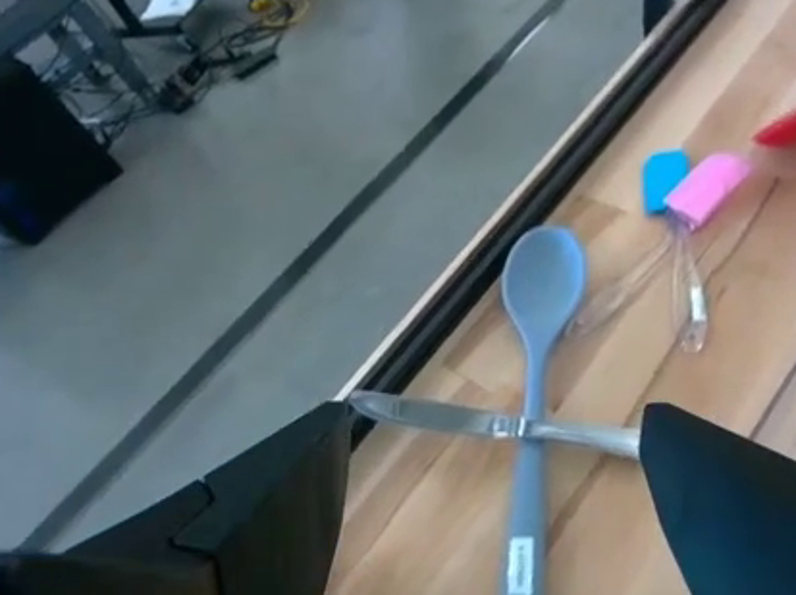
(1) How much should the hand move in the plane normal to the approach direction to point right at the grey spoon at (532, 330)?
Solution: In gripper coordinates, pointing the fingers straight at the grey spoon at (532, 330) calls for a shift of 4.7 cm to the right and 8.7 cm down.
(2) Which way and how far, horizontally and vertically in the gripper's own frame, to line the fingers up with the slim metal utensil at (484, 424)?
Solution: It's 1.4 cm to the right and 12.4 cm down.
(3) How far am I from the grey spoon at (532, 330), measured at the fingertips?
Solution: I estimate 29.3 cm.
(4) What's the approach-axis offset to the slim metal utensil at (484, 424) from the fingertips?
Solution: 22.2 cm more.
